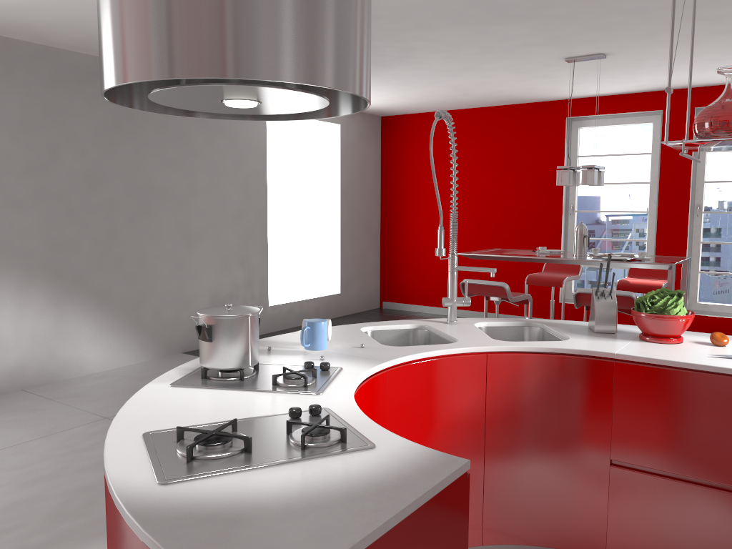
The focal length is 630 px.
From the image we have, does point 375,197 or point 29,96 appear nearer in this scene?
point 29,96

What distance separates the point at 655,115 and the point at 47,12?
5.74 meters

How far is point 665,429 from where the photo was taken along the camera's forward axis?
2.20 m

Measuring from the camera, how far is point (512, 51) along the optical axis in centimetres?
491

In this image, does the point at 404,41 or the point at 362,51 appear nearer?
the point at 362,51

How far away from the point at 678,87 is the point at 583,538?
544 centimetres

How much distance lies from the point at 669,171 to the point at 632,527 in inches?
204

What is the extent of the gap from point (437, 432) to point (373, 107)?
19.8ft

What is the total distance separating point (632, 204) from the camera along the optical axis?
22.7 feet

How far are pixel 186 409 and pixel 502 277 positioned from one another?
21.2 ft

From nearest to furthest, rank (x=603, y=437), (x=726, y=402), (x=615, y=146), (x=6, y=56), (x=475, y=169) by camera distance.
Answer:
(x=726, y=402), (x=603, y=437), (x=6, y=56), (x=615, y=146), (x=475, y=169)

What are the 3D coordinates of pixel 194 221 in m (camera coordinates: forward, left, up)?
(6.06, 1.64, 0.50)

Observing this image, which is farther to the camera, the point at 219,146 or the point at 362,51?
the point at 219,146

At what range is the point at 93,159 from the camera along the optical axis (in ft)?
17.0

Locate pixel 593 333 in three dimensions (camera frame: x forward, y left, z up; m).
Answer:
(2.62, -0.94, -0.24)

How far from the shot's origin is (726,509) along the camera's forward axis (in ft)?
6.92

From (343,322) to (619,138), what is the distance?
3758 mm

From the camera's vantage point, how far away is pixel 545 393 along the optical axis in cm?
239

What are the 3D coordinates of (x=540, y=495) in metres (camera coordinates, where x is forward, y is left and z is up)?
(2.43, -0.67, -0.85)

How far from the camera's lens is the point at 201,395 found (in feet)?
5.72

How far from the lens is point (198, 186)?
19.9 feet

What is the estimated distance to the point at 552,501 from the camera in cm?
242

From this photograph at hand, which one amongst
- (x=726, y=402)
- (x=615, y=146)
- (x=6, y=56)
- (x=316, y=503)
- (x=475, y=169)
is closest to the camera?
(x=316, y=503)
